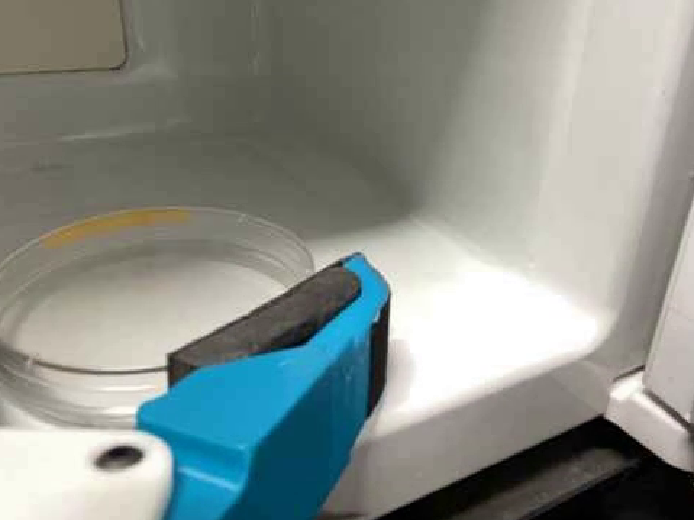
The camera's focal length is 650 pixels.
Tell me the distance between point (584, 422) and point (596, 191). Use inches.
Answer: It's about 3.3 inches.
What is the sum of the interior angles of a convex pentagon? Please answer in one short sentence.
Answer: The interior angles of a convex pentagon sum to 540 degrees.
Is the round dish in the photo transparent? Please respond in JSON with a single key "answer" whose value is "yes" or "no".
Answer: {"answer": "yes"}
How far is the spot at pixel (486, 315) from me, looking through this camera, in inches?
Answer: Looks like 8.8 inches.
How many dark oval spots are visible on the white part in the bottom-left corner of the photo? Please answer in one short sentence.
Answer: There is one dark oval spot.
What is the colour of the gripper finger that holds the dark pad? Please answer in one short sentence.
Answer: The gripper finger is blue.
